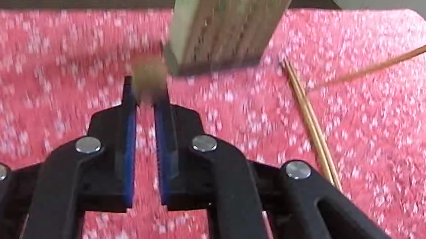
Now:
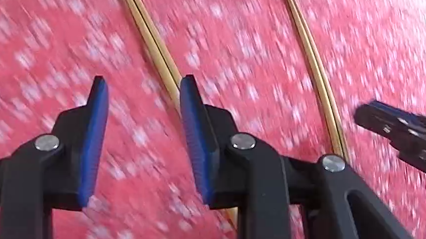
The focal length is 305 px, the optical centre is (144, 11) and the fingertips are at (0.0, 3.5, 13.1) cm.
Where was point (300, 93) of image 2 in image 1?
[300, 155]
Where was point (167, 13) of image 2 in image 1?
[189, 104]
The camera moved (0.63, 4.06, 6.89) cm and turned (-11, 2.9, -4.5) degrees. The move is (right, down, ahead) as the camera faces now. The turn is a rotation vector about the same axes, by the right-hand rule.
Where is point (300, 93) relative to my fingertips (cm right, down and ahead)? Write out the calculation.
Same point in image 1: (300, 155)
Lens distortion: too large to triangulate
Estimated depth ≈ 23.7 cm
Right of the camera ≈ 13.7 cm
Down from the camera ≈ 7.2 cm
From the fingertips = (right, down, depth) - fingertips = (13.7, 7.2, 23.7) - (0.0, 3.5, 13.1) = (13.7, 3.7, 10.6) cm
Between the fingers? no
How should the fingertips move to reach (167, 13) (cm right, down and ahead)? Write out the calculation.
Same point in image 1: (189, 104)
Lens distortion: too large to triangulate
Estimated depth ≈ 27.3 cm
Right of the camera = (x - centre x) × depth / focal length = (167 - 144) × 27.3 / 305 = 2.1 cm
Down from the camera = (y - centre y) × depth / focal length = (13 - 11) × 27.3 / 305 = 0.2 cm
From the fingertips = (right, down, depth) - fingertips = (2.1, 0.2, 27.3) - (0.0, 3.5, 13.1) = (2.1, -3.3, 14.2) cm
Between the fingers? no
